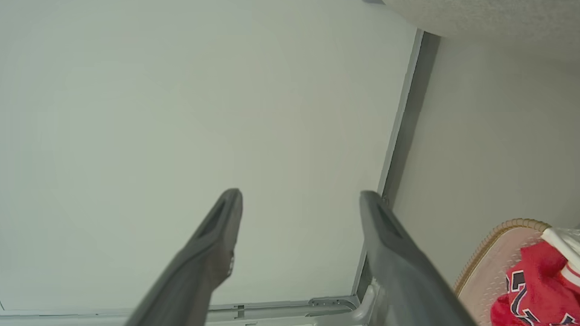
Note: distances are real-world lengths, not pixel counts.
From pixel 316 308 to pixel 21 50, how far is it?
3.484 ft

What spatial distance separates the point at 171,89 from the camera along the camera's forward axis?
2.264ft

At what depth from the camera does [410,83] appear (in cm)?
74.7

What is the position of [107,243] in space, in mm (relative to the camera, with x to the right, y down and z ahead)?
(-526, 232, 834)

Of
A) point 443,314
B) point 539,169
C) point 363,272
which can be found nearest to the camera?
point 443,314

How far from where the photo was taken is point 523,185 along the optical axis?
500 millimetres

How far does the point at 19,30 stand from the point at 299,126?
0.641 m

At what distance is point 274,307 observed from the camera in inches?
39.68

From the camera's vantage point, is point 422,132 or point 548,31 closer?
point 548,31

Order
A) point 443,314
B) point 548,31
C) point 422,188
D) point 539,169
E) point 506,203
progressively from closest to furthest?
point 443,314 → point 548,31 → point 539,169 → point 506,203 → point 422,188

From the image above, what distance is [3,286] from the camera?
0.850 metres

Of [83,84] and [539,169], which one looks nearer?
[539,169]

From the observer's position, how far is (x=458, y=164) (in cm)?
65.6

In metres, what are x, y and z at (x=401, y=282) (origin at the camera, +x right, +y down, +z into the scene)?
(0.029, 0.031, 0.074)

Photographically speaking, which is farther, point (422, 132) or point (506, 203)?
point (422, 132)

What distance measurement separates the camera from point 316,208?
2.883 ft

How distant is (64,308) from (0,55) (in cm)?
77.4

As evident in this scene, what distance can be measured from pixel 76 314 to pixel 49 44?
2.721 feet

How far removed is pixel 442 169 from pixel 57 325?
115.7 centimetres

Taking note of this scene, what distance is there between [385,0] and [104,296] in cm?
109.5

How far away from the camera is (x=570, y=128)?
427mm

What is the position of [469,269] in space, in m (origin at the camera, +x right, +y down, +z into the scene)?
(0.264, 0.156, 0.423)

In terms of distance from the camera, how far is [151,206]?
0.805 meters
